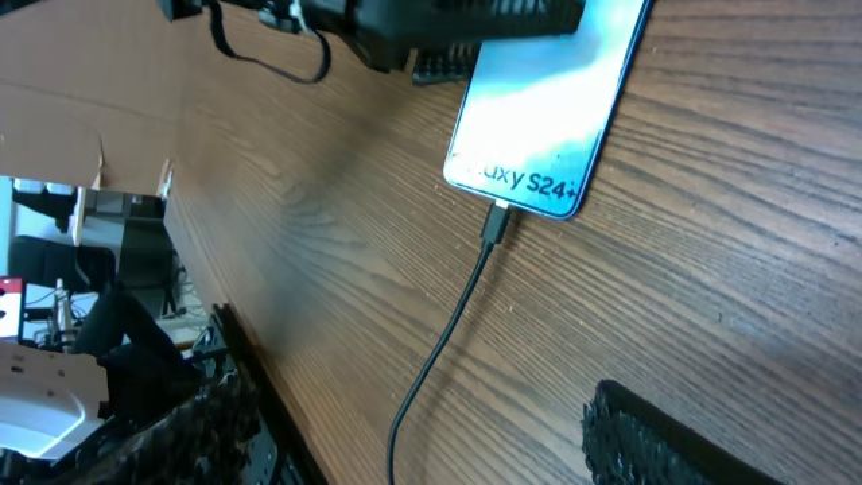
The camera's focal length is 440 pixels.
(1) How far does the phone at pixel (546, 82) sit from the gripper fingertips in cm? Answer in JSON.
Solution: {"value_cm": 19}
